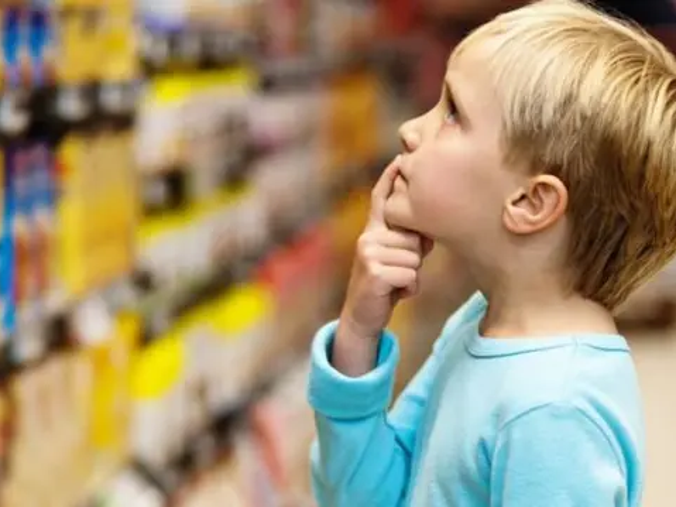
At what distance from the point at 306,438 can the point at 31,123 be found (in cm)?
185

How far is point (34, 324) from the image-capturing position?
8.00 ft

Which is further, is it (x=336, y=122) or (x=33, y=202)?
(x=336, y=122)

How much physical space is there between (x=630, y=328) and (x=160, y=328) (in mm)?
3456

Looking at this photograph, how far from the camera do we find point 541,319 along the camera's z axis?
4.66 ft

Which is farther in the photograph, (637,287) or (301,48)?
(301,48)

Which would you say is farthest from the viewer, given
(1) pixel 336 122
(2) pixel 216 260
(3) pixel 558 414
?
(1) pixel 336 122

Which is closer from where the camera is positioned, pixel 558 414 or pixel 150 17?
pixel 558 414

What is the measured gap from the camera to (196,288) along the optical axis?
11.0ft

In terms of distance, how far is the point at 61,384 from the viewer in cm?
250

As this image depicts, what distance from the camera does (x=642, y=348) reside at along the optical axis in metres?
5.82

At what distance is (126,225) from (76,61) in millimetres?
407

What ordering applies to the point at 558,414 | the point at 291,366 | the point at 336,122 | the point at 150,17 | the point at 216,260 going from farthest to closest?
the point at 336,122 → the point at 291,366 → the point at 216,260 → the point at 150,17 → the point at 558,414

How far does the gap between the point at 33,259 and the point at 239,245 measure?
1.34 metres

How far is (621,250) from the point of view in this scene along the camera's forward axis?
4.62 feet

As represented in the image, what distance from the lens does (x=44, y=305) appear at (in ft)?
7.87

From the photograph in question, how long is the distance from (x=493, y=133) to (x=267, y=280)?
8.16ft

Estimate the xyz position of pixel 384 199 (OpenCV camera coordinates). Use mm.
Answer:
(50, -57, 1478)

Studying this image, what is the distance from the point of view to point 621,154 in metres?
1.35

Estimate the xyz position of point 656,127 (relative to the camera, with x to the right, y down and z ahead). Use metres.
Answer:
(0.31, -0.12, 1.35)

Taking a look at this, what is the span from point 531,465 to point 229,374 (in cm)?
225

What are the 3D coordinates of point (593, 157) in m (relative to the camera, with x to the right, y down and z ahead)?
(0.25, -0.09, 1.36)

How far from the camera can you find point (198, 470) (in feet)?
10.8
